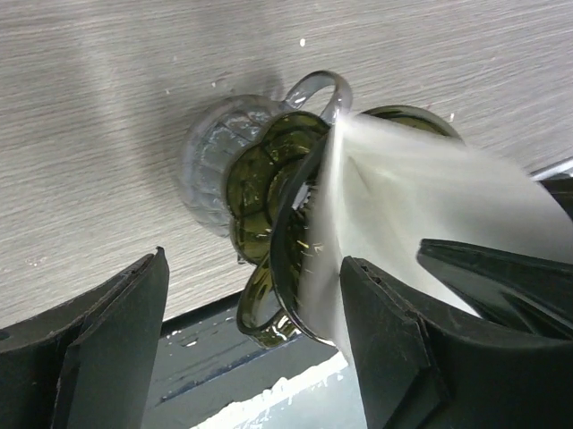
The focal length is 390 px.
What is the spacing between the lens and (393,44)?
0.346m

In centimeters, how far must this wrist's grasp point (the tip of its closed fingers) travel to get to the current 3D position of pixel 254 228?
5.6

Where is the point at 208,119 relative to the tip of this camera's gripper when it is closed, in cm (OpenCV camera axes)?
(-4.4, -8.6, 12.3)

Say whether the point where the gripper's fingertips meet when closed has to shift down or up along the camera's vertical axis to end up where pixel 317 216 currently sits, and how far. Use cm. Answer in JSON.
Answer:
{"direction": "up", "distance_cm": 1.8}

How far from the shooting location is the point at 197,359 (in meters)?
0.336

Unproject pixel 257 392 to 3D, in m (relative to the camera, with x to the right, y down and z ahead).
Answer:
(-0.029, 0.175, 0.377)

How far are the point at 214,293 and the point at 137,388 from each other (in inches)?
8.75

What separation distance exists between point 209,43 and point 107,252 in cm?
16.9

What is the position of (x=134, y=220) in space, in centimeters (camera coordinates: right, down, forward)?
(-11.3, 0.4, 28.1)

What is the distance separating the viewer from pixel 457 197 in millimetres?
143

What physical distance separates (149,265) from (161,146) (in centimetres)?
17.3

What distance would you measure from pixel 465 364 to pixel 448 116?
38.4 centimetres

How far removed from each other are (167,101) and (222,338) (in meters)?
0.207

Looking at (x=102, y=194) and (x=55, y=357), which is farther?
(x=102, y=194)

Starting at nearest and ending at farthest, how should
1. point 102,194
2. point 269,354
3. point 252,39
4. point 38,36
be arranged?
point 38,36, point 102,194, point 252,39, point 269,354

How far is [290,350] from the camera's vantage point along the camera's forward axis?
0.383 metres

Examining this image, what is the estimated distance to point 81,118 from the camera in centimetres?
24.7

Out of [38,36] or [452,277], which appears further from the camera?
[38,36]

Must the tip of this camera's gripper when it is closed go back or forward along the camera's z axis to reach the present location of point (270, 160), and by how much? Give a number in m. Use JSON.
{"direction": "forward", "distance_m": 0.059}

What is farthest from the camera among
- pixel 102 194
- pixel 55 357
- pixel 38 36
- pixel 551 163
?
pixel 551 163

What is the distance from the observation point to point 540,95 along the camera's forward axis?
0.458 m

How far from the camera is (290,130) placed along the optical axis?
210 millimetres

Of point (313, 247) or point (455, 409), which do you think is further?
point (313, 247)

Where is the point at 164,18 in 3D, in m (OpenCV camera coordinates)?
(-0.083, -0.132, 0.255)

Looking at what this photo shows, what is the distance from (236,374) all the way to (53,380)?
32.0 cm

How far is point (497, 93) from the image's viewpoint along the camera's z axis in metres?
0.424

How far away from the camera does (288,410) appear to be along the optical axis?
0.405 meters
